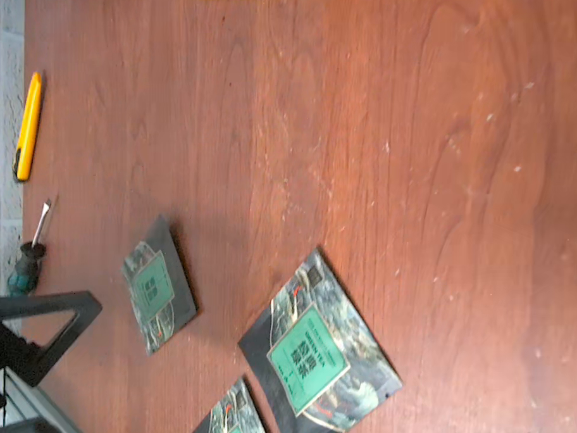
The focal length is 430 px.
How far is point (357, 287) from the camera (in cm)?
21.6
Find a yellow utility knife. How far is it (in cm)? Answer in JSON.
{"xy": [28, 132], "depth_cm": 55.6}
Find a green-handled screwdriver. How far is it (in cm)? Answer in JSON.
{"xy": [24, 280], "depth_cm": 55.5}
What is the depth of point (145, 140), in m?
0.359
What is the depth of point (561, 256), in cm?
15.4
